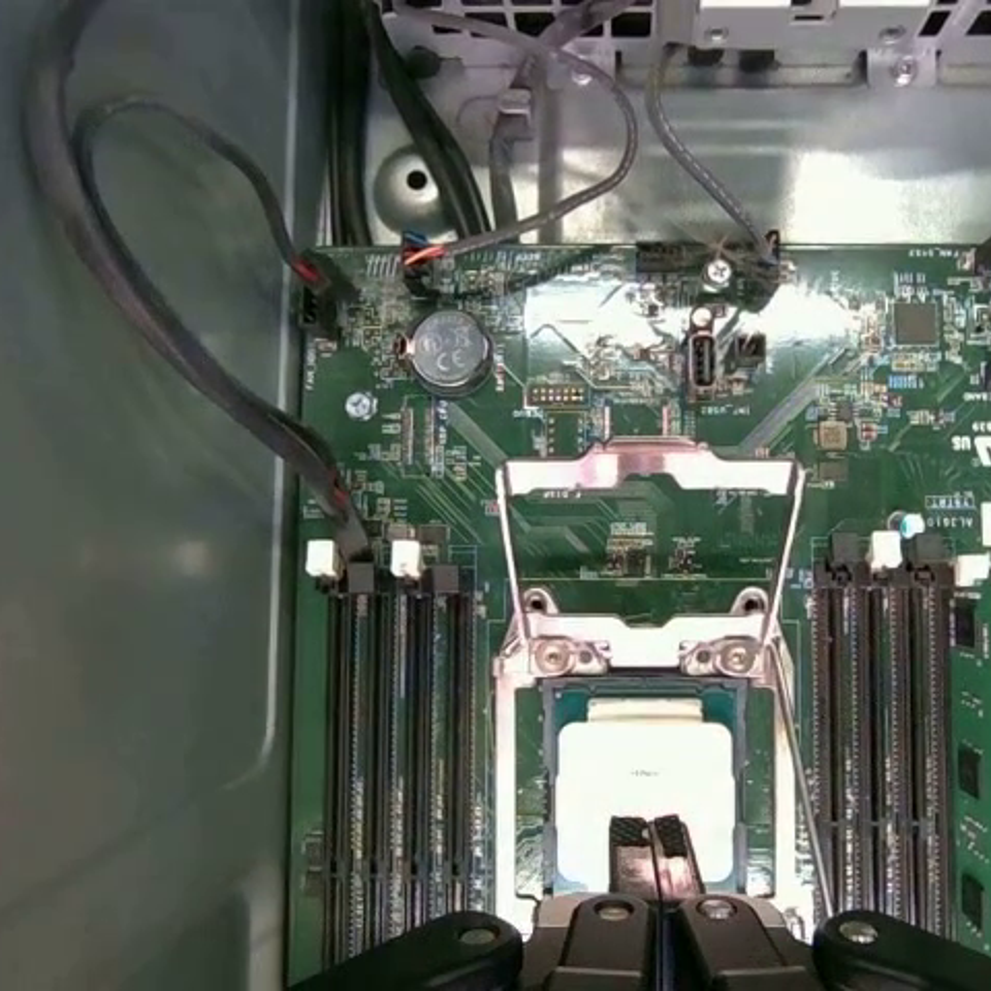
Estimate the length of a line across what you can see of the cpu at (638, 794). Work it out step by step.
Real span ≈ 4.4 cm
Endpoints: (554, 796), (736, 792)
Span in the image = √((736 - 554)² + (796 - 792)²) = 182 px
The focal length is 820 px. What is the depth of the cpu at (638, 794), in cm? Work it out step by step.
Distance from the camera = focal length · real span / span in the image = 820 · 4.4 / 182 = 19.8 cm
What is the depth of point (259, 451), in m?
0.197
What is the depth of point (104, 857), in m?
0.139
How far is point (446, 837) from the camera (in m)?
0.205
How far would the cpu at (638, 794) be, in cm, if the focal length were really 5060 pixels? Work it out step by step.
Distance from the camera = focal length · real span / span in the image = 5060 · 4.4 / 182 = 122.3 cm
